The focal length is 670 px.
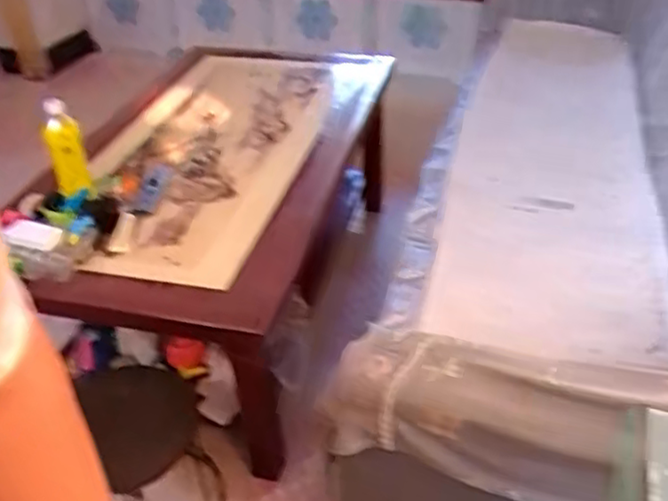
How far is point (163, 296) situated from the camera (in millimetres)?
1180

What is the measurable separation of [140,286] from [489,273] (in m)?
0.798

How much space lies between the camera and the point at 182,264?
124.4 cm

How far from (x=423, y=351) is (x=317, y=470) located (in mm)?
580

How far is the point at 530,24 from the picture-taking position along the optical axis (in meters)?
2.684

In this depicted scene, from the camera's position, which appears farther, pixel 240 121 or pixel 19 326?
pixel 240 121

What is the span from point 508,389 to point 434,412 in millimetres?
106

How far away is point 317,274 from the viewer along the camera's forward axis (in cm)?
226.8

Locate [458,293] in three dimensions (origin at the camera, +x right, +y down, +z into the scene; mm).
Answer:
(282, 97, 1521)

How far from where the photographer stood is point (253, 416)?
150.7cm

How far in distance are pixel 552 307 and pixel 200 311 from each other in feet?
2.312

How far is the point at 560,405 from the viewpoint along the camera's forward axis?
0.894 metres

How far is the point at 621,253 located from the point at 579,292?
0.120 metres

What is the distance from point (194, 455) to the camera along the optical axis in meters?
1.488

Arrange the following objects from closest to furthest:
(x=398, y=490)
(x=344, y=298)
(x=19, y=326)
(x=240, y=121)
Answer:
1. (x=19, y=326)
2. (x=398, y=490)
3. (x=240, y=121)
4. (x=344, y=298)

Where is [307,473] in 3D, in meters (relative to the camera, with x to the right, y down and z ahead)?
(-0.056, 0.478, 1.446)

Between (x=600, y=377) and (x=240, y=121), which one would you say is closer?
(x=600, y=377)

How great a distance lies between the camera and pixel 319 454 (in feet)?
4.737

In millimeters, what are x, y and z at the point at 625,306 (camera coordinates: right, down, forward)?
(558, 108, 1292)

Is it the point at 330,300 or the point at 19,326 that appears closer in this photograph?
the point at 19,326

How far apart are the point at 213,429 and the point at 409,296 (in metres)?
0.554

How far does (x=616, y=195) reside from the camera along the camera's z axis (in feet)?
5.275

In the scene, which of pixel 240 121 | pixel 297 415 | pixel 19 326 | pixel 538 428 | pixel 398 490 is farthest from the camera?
pixel 240 121
